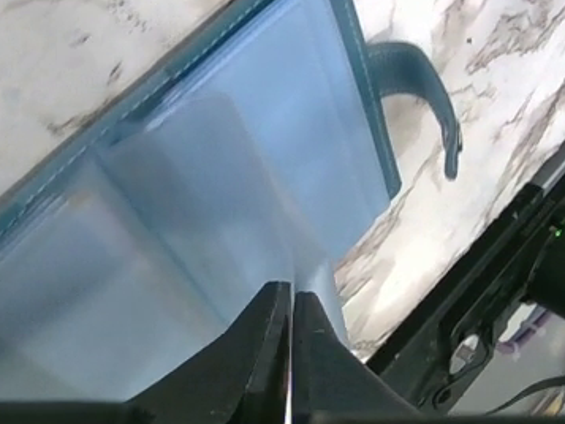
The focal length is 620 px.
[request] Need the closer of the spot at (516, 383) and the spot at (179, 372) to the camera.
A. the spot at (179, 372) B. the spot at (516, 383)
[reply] A
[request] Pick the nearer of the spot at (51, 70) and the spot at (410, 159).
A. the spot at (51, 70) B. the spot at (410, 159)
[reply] A
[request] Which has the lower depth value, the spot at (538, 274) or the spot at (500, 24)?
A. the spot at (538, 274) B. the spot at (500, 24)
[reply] B
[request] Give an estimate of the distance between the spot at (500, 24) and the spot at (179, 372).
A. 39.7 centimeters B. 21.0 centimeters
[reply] B
